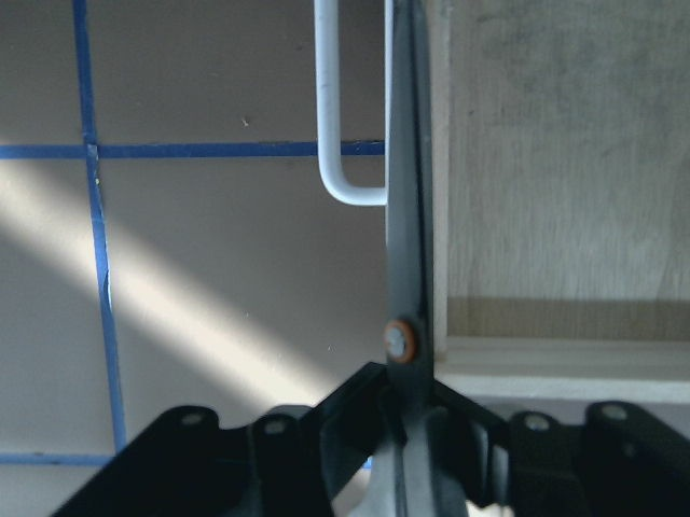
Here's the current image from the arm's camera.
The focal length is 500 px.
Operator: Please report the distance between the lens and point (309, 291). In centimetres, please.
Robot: Depth: 36.9cm.
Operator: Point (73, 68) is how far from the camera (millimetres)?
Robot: Looks like 353mm.
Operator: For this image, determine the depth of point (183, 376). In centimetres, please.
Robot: Its depth is about 38.5cm.
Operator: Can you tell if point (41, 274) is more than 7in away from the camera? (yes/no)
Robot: Yes.
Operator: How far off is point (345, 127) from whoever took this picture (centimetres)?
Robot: Approximately 34.9cm.
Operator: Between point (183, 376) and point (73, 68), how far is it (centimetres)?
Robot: They're about 23.7cm apart.
